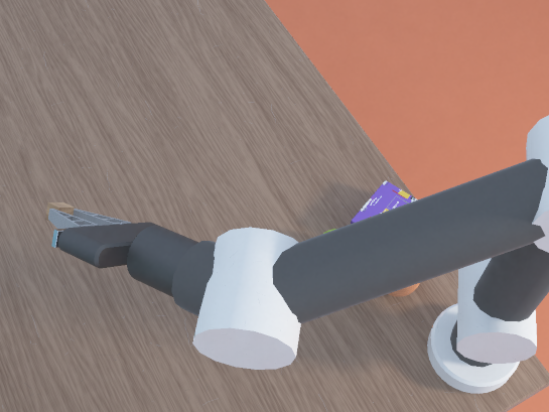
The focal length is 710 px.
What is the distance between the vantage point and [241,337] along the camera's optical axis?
619mm

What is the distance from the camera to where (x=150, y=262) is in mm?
701

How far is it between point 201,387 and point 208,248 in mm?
329

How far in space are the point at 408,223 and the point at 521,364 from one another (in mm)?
449

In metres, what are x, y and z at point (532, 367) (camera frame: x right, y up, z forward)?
(0.355, -0.222, 0.951)

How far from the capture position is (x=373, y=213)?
1041 millimetres

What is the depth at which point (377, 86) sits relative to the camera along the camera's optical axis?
230.8 cm

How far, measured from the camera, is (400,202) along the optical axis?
41.36 inches

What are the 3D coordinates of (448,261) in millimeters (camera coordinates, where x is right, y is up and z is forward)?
(154, -49, 618)

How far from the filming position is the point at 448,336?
94.1 centimetres

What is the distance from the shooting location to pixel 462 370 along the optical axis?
0.914 meters

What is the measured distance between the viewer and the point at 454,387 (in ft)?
3.054

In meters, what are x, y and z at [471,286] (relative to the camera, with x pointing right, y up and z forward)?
(0.237, -0.097, 0.840)

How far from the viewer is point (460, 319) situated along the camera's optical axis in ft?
2.744
